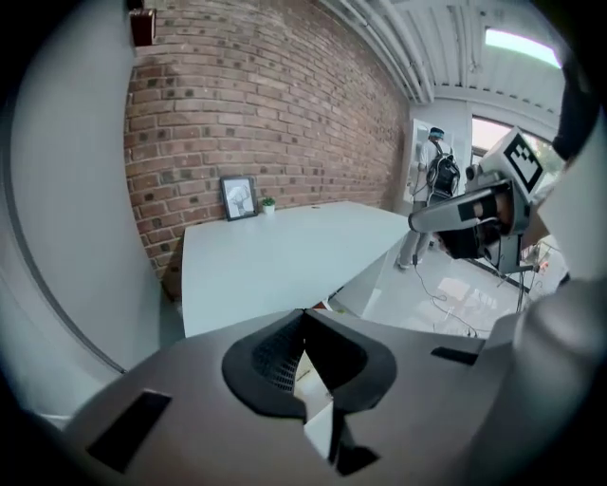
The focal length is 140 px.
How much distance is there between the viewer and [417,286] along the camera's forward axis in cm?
132.6

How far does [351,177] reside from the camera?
1194 mm

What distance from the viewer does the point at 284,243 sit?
44.8cm

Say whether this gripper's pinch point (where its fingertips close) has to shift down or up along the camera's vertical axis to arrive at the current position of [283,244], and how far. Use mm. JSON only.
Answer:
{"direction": "up", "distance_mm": 44}

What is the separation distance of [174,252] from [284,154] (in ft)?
2.46

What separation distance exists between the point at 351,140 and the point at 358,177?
35.6 cm

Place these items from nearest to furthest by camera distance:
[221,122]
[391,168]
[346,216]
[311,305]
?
[311,305]
[221,122]
[346,216]
[391,168]

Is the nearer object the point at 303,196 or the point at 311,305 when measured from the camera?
the point at 311,305

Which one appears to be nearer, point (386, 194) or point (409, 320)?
point (409, 320)

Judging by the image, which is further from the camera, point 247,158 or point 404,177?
point 404,177

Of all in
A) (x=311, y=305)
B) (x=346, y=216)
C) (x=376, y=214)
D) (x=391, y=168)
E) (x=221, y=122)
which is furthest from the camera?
(x=391, y=168)

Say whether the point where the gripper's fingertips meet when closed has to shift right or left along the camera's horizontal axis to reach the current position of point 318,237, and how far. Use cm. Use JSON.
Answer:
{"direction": "right", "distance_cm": 4.7}

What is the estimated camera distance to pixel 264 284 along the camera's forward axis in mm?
281

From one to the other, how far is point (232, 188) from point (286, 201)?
1.110ft

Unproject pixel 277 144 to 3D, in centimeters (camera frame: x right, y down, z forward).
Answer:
(-13.4, -51.6, 67.3)

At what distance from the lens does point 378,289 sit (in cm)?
131.4

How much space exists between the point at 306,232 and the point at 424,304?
146.7cm

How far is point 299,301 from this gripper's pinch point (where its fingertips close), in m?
0.15

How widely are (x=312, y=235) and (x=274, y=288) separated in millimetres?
279

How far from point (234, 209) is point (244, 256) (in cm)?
35.6

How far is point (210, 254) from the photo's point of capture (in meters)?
0.36

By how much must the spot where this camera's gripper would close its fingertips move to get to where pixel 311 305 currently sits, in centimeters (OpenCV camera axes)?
(0.8, 5.9, 13.1)

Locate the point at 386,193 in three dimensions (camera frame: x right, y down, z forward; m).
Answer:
(1.231, -0.712, 1.872)

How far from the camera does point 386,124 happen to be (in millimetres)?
1303

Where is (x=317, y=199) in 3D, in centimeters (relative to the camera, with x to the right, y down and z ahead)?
(10.6, -30.4, 101.6)

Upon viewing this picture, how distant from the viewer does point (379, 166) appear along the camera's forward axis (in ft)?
4.88

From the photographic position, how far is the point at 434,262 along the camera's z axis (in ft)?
5.61
